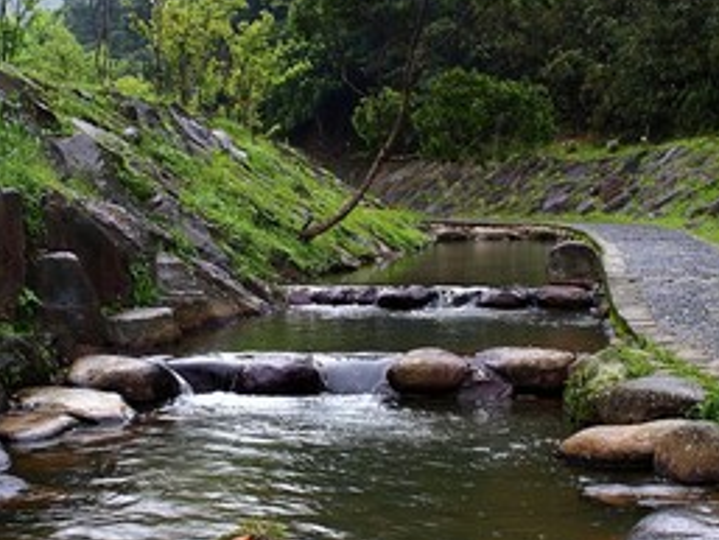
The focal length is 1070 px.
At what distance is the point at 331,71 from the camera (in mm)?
52402

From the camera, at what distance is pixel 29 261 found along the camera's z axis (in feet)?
38.9

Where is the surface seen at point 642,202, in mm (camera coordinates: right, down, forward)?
(8879, -2123, 34034)

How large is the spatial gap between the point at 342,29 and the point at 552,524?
557 inches

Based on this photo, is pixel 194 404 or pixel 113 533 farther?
pixel 194 404

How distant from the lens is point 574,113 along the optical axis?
4425cm

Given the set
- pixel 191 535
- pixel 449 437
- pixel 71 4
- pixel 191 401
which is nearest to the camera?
pixel 191 535

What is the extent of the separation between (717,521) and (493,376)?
5.30 metres

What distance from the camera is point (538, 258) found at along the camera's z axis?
25298mm

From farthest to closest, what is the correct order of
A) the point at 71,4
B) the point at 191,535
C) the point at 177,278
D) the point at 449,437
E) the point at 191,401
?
1. the point at 71,4
2. the point at 177,278
3. the point at 191,401
4. the point at 449,437
5. the point at 191,535

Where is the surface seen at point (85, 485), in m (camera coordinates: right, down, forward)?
(-1.99, 1.56, 7.78)

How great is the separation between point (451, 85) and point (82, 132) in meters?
6.69

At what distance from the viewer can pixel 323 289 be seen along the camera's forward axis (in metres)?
18.3

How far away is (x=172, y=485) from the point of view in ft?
25.7

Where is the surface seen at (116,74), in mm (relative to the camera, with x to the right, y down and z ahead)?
(-10314, -8290, 44994)

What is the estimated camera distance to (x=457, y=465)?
8.29 m

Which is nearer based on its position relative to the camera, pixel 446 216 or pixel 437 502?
pixel 437 502

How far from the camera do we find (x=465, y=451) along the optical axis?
8.70 metres

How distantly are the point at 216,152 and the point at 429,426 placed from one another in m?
16.8

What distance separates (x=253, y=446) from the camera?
355 inches

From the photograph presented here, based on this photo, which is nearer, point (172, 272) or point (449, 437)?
point (449, 437)

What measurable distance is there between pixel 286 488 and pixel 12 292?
15.8ft

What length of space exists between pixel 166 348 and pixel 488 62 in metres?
36.1
